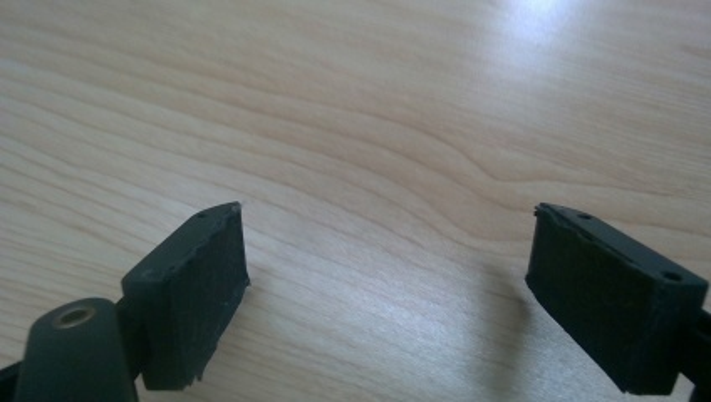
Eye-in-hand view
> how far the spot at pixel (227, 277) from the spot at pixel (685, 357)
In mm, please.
86
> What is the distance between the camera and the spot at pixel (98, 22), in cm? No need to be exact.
17
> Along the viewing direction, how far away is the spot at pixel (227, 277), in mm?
81
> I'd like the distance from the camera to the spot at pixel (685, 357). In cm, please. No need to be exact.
6
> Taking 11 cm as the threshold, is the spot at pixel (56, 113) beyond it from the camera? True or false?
True.
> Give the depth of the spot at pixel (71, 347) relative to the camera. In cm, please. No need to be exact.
5
